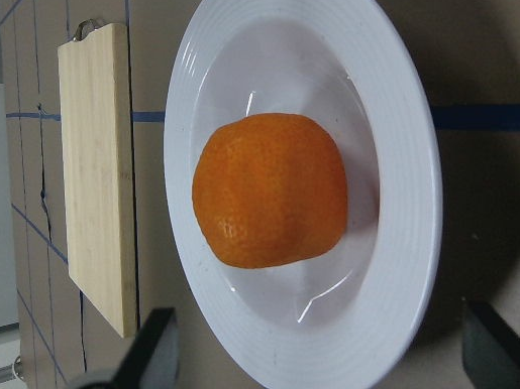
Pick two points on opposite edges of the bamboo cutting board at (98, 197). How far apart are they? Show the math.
Physical span ≈ 32.5 cm
Edges: (91, 32), (104, 317)
Span in pixels = sqrt((104 - 91)^2 + (317 - 32)^2) = 285 px
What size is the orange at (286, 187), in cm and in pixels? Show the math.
Physical span ≈ 7.0 cm
Edges: (193, 199), (345, 180)
Span in pixels = sqrt((345 - 193)^2 + (199 - 180)^2) = 153 px
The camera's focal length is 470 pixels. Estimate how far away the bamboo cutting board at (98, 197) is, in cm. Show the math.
Distance = focal length * physical span / span in pixels = 470 * 32.5 / 285 = 53.6 cm
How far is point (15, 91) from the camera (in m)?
1.05
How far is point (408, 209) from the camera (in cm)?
16.8
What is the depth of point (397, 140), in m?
0.17
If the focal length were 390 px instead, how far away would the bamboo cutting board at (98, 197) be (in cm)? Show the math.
Distance = focal length * physical span / span in pixels = 390 * 32.5 / 285 = 44.5 cm
